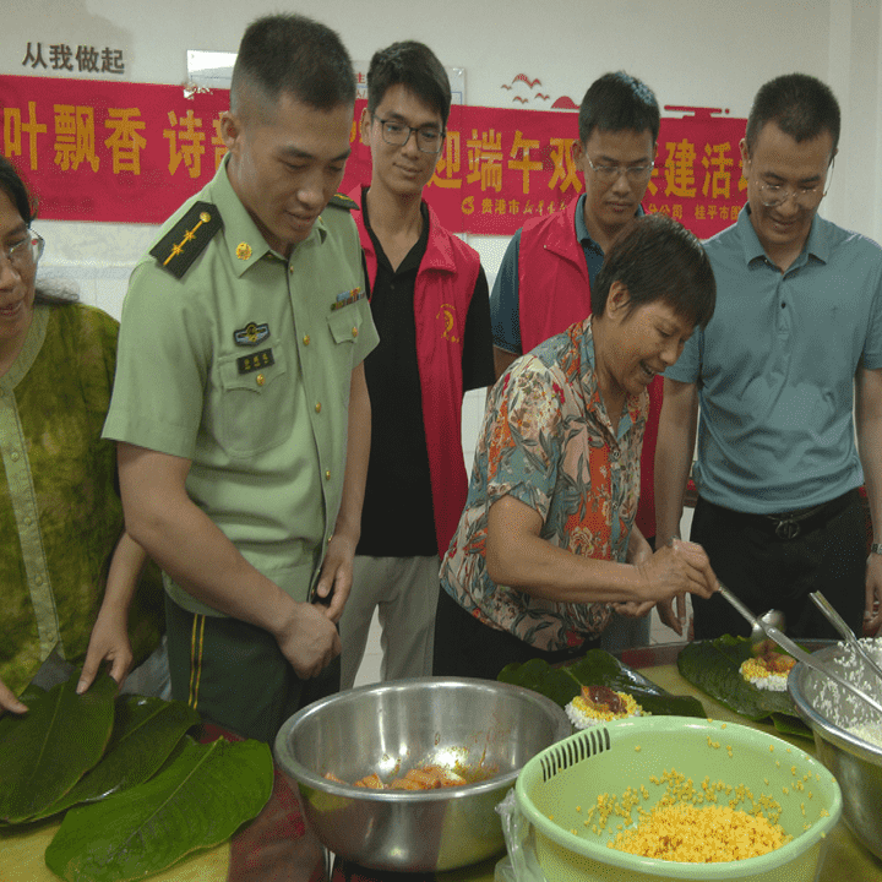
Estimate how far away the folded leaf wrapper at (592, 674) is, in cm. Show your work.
Edge pixels: (499, 680), (690, 696)
True size ≈ 29.2 cm
Size in pixels = √((690 - 499)² + (696 - 680)²) = 192 px
Focal length ≈ 880 px
Distance from the camera = focal length · true size / size in pixels = 880 · 29.2 / 192 = 133.8 cm
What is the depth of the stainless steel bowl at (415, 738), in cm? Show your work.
Edge pixels: (276, 734), (570, 733)
True size ≈ 35.9 cm
Size in pixels = √((570 - 276)² + (734 - 733)²) = 294 px
Distance from the camera = focal length · true size / size in pixels = 880 · 35.9 / 294 = 107.5 cm
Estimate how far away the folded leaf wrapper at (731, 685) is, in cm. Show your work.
Edge pixels: (679, 652), (811, 735)
True size ≈ 24.5 cm
Size in pixels = √((811 - 679)² + (735 - 652)²) = 156 px
Distance from the camera = focal length · true size / size in pixels = 880 · 24.5 / 156 = 138.2 cm
